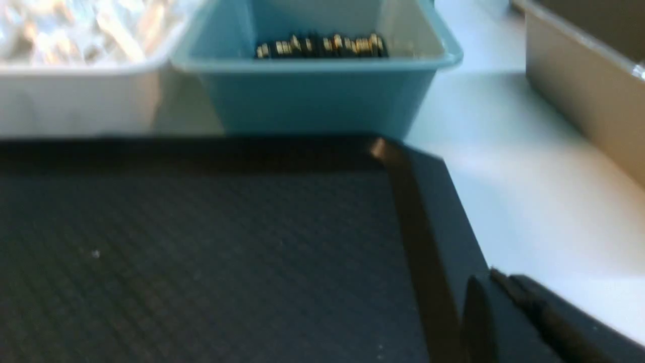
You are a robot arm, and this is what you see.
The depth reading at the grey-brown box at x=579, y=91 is 41.0cm.
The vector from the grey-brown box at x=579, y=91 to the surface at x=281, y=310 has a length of 33.2cm.
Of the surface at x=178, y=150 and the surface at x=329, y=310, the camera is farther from the surface at x=178, y=150.
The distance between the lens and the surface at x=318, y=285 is 26.6cm.
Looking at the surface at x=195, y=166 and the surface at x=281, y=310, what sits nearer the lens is the surface at x=281, y=310.
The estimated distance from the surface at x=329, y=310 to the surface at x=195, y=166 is 17.4cm.
